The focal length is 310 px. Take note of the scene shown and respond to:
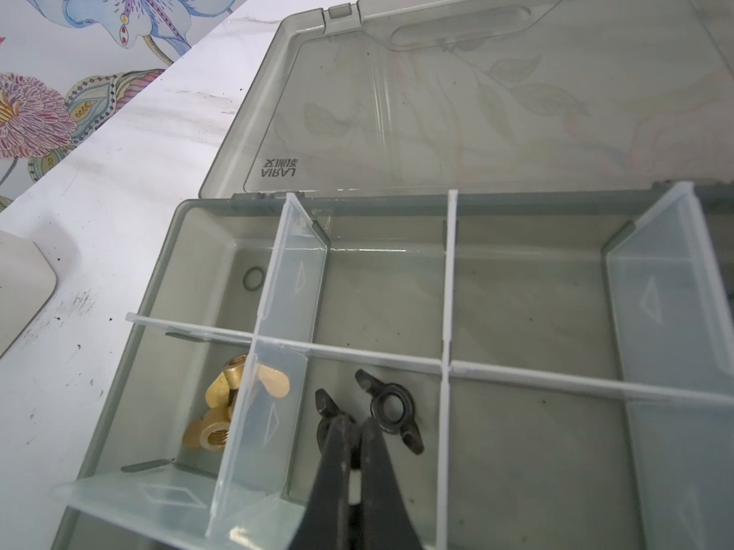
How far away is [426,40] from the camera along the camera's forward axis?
22.8 cm

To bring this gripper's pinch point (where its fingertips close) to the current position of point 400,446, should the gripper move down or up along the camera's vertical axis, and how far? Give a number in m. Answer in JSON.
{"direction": "down", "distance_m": 0.029}

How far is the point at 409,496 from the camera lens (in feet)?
0.466

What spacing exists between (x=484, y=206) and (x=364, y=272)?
75mm

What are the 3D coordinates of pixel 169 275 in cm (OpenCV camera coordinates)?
(-10.7, 0.0, 16.1)

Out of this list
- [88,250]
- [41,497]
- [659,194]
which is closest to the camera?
[659,194]

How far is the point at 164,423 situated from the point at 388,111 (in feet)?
0.745

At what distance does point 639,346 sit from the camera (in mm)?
128

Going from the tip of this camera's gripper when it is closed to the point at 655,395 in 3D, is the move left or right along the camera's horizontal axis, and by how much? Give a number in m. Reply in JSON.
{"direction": "right", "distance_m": 0.088}

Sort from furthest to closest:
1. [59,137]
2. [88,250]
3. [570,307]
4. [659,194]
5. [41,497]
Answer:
[59,137], [88,250], [41,497], [570,307], [659,194]

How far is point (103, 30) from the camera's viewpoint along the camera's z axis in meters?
0.301

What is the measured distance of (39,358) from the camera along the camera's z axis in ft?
0.716

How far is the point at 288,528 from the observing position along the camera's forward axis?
123mm

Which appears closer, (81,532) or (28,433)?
(81,532)

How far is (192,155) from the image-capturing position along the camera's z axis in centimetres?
25.4

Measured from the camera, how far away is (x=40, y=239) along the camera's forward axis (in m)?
0.263

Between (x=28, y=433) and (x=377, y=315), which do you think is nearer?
(x=377, y=315)

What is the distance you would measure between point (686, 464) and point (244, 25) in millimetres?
423

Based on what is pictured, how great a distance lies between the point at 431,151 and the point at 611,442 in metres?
0.162

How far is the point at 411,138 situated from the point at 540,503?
0.189m

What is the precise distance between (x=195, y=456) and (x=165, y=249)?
10.7 cm

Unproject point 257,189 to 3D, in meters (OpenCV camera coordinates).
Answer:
(-0.071, -0.052, 0.193)

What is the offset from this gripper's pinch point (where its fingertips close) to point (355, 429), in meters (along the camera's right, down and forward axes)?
(0.001, 0.017, 0.041)

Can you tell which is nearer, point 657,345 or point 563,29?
point 657,345

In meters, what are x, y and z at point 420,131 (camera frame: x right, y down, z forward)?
(0.035, -0.090, 0.203)

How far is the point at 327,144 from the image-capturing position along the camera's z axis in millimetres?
211

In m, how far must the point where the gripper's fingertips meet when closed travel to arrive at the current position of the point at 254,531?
0.057
